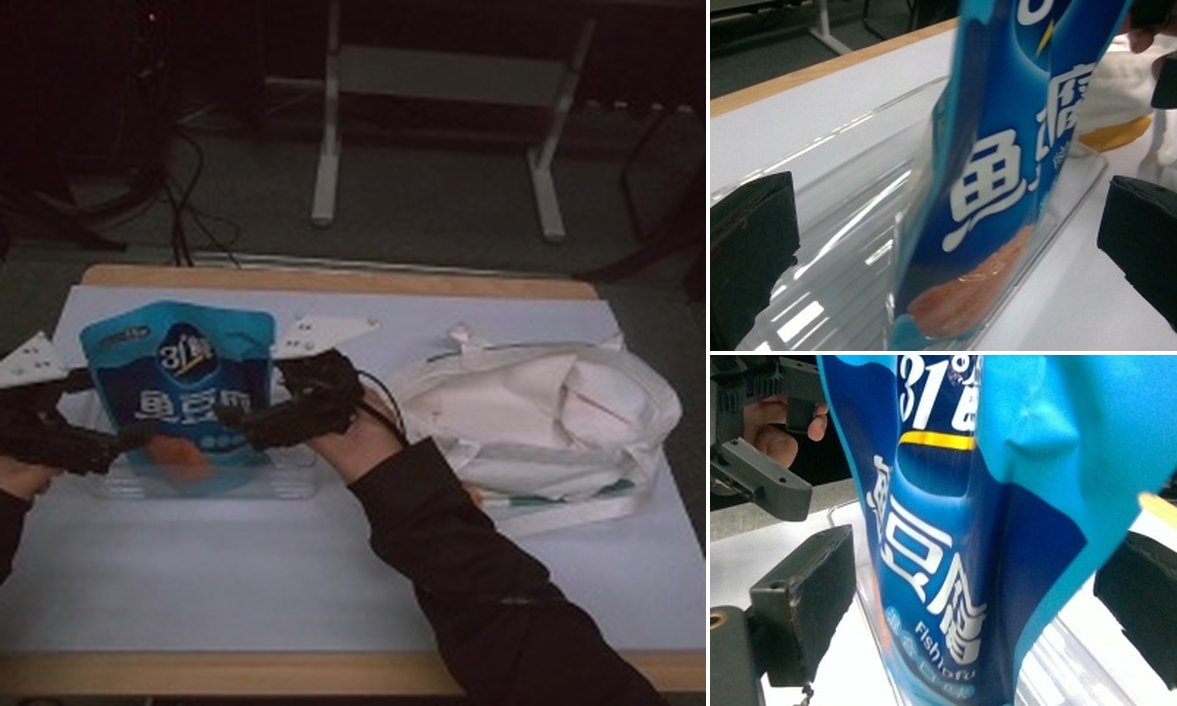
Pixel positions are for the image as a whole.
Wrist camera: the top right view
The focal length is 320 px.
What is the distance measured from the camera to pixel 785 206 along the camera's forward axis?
7.6 centimetres

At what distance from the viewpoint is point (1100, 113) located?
0.323 m

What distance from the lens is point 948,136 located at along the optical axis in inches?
3.49

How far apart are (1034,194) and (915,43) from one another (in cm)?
44.1

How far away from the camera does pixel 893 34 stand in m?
1.917

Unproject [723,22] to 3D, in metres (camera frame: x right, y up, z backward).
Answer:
(-1.267, 0.882, -1.722)

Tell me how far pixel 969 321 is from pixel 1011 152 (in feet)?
0.357

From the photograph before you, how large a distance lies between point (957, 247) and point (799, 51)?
1.850 meters

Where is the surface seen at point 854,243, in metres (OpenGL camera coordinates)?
(-0.073, -0.055, -0.251)

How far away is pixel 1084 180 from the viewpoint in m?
0.346

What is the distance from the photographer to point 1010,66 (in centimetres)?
9.8

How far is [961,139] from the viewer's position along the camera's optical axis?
3.73 inches

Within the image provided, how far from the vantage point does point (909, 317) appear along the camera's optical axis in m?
0.139

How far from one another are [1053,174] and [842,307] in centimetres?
16.5

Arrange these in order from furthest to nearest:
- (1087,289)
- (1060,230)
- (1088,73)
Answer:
(1060,230) → (1087,289) → (1088,73)

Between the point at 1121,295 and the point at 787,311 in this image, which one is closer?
the point at 787,311

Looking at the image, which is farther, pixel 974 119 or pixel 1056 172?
pixel 1056 172

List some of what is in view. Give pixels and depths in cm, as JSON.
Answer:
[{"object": "pouch", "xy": [1006, 176], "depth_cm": 12.0}]
